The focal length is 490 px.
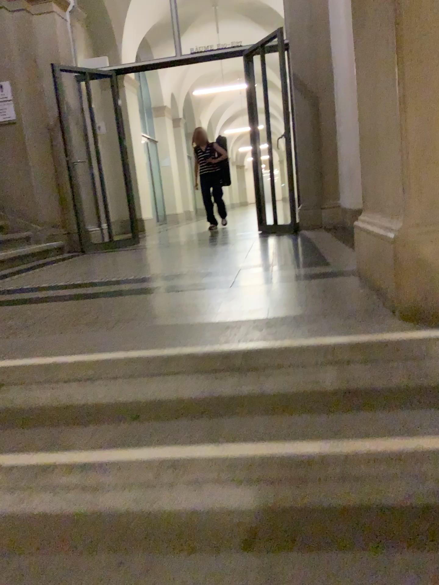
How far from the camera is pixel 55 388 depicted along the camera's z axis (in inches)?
59.5

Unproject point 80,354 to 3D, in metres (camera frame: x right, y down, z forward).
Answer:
(-0.42, 0.21, 1.49)

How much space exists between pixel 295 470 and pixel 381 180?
1.20m

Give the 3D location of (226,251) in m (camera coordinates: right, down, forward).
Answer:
(0.06, -0.25, 3.47)

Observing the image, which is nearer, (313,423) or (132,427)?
(313,423)

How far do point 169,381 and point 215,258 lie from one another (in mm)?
1827

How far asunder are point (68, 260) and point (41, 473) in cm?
293

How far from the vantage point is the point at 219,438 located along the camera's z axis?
1.19 meters

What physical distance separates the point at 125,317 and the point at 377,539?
1174mm

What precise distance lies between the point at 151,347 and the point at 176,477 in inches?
16.2

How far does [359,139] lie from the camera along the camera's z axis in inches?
77.9

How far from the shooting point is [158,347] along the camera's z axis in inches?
57.9

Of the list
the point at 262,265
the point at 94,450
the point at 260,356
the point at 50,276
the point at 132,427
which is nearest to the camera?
the point at 94,450

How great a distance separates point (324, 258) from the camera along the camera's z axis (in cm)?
277

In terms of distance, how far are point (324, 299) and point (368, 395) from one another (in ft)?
1.76

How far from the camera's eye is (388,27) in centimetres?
150

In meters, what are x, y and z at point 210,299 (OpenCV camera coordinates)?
(-0.03, 0.06, 2.05)

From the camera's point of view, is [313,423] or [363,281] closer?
[313,423]

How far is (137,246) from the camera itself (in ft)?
14.1

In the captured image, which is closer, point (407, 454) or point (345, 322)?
point (407, 454)

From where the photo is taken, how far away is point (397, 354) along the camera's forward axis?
140 cm

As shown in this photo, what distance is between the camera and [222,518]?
1132 mm

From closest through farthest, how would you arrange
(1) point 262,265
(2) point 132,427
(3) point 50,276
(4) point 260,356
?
(2) point 132,427
(4) point 260,356
(1) point 262,265
(3) point 50,276
